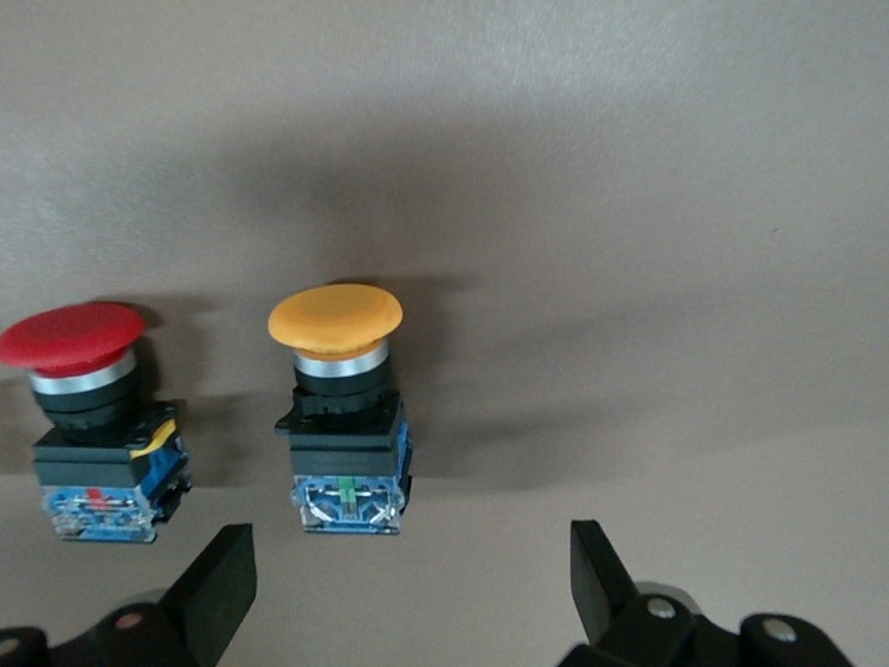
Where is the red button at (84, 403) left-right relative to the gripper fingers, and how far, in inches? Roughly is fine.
Left by 4 in
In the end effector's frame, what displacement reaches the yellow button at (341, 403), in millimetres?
Left by 22 mm, then up by 39 mm, then forward by 5 mm
